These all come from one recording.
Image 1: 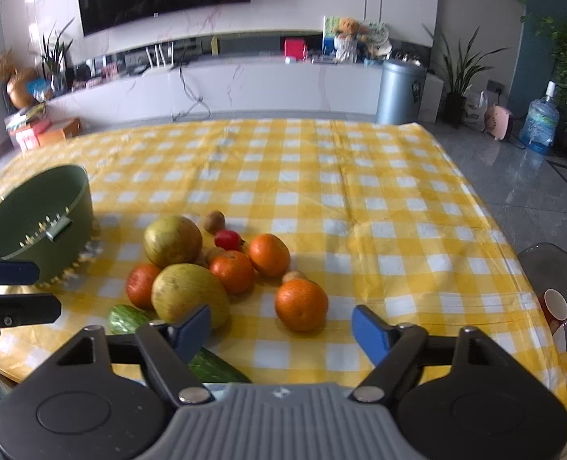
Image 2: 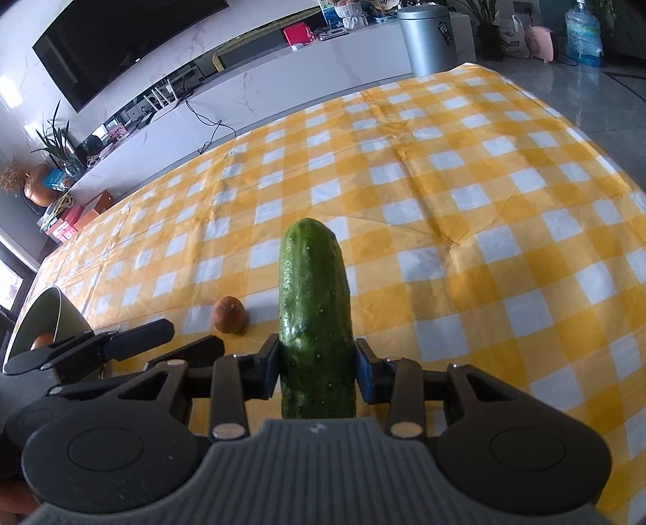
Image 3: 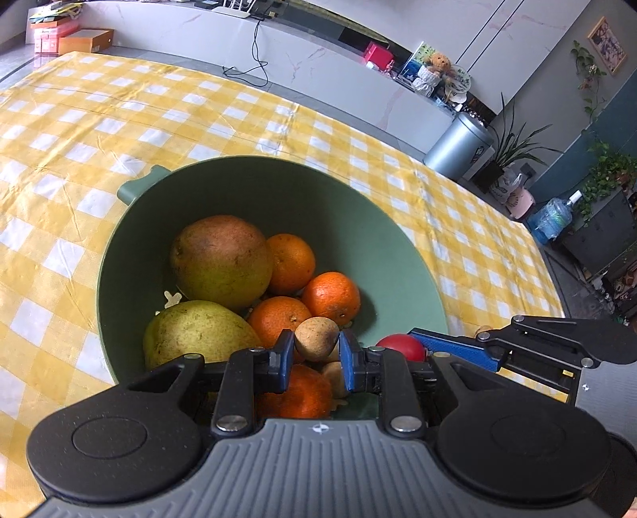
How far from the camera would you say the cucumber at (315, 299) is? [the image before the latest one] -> 0.130 meters
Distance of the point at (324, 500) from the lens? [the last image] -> 0.039 meters
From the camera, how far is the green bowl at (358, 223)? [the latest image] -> 0.221 meters
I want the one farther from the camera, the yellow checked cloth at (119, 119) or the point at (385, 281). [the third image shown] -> The yellow checked cloth at (119, 119)
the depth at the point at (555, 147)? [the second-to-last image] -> 0.221 meters
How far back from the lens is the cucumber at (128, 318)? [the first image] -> 0.232 meters
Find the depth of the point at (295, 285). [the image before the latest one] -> 0.135 meters
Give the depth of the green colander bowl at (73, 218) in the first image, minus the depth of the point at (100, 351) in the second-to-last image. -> 0.118 meters
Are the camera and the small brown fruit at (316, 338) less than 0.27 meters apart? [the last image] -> Yes
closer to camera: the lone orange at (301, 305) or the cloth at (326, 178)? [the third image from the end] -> The lone orange
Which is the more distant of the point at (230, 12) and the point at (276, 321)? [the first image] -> The point at (230, 12)
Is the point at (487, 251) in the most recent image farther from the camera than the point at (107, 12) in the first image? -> No
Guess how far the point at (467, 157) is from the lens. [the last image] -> 1.416 meters
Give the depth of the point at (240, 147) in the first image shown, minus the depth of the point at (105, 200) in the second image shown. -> -1.152 meters
